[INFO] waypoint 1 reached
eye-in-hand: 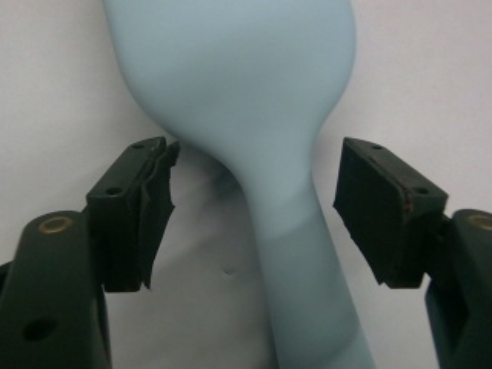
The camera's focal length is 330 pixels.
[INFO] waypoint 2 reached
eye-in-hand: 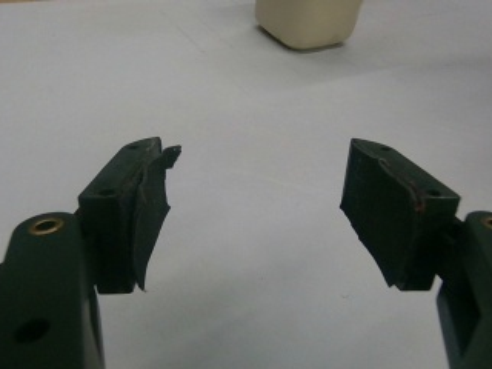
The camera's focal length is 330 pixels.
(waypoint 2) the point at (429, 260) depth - 82mm.
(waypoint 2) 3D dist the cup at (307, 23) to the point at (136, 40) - 154mm.
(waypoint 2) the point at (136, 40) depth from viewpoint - 297mm.
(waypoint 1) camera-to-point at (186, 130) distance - 91mm.
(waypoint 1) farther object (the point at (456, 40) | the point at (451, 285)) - The point at (456, 40).
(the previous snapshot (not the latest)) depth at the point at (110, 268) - 74mm.
